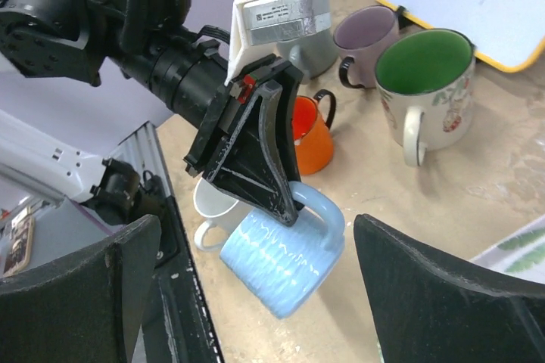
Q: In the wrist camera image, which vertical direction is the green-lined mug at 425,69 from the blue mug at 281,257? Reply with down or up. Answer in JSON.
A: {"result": "up"}
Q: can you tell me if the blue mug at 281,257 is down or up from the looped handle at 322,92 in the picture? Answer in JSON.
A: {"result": "down"}
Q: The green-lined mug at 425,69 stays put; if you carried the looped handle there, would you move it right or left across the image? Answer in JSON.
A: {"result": "right"}
